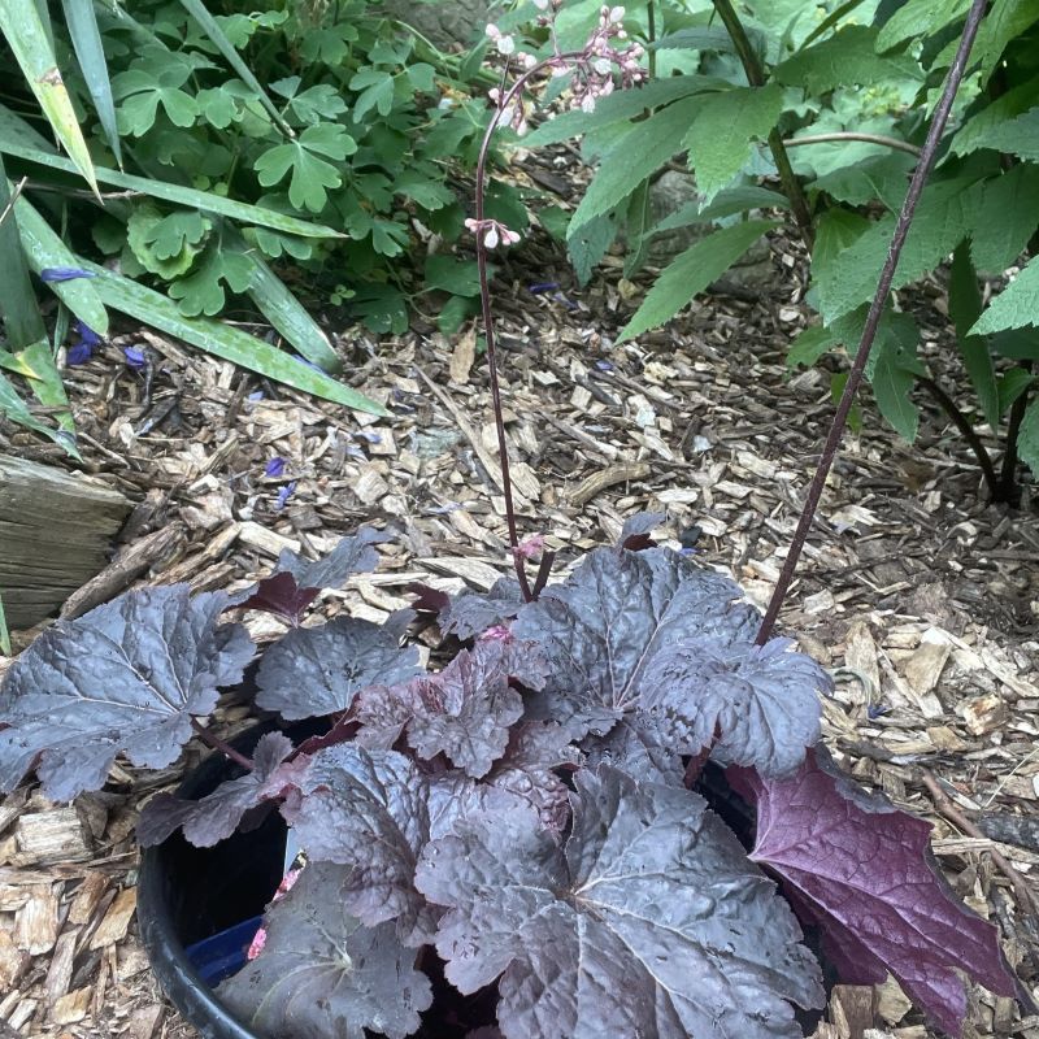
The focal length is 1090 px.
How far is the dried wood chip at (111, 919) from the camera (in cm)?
52.4
